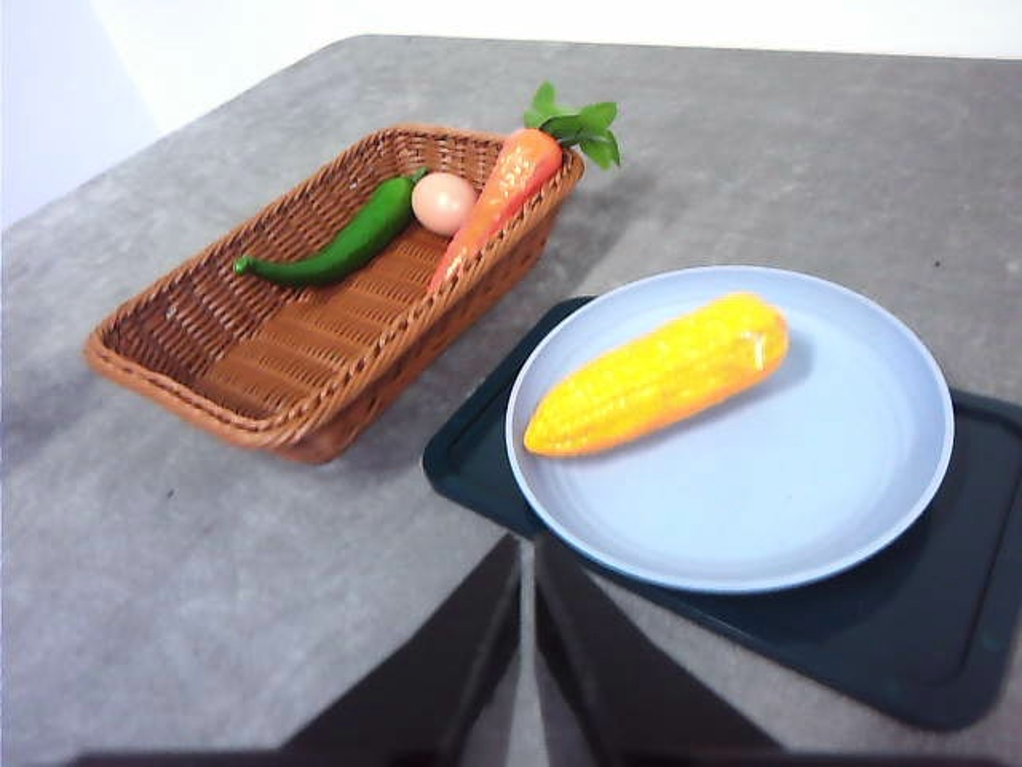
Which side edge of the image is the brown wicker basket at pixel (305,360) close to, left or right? left
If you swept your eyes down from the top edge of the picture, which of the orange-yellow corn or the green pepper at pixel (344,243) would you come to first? the green pepper
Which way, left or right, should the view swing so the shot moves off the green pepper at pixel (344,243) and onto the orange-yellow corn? right
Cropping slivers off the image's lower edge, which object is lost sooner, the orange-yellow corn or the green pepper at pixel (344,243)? the orange-yellow corn
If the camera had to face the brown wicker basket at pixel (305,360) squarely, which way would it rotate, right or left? left
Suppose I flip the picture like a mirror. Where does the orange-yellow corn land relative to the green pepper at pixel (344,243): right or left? left
